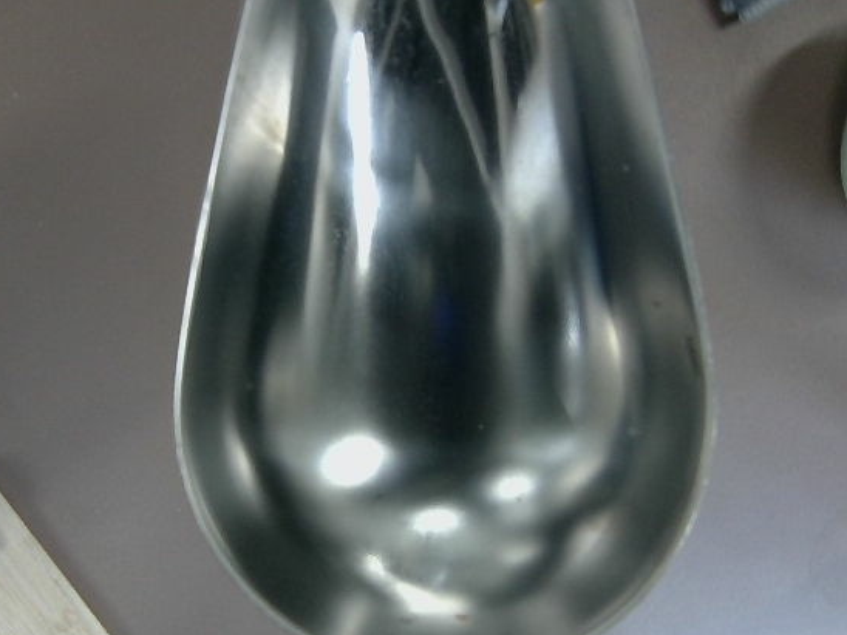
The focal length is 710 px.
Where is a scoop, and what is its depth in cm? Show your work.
Pixel: (356, 331)
Opposite edges: (180, 353), (705, 353)
Apparent span = 705 − 180 = 525 px
True span ≈ 9.9 cm
Depth = focal length × true span ÷ apparent span = 710 × 9.9 ÷ 525 = 13.4 cm
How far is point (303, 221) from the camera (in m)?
0.129
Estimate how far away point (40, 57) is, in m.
0.310
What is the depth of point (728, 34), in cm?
34.9
